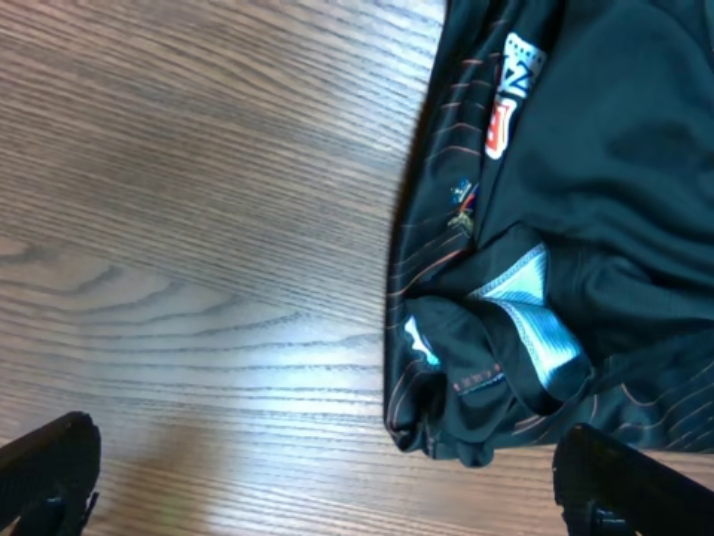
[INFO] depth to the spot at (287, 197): 9.0 inches.
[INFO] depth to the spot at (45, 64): 7.8 inches.
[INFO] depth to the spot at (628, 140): 8.5 inches.
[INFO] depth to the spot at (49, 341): 9.5 inches.
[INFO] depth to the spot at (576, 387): 9.8 inches.
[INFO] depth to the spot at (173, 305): 9.5 inches.
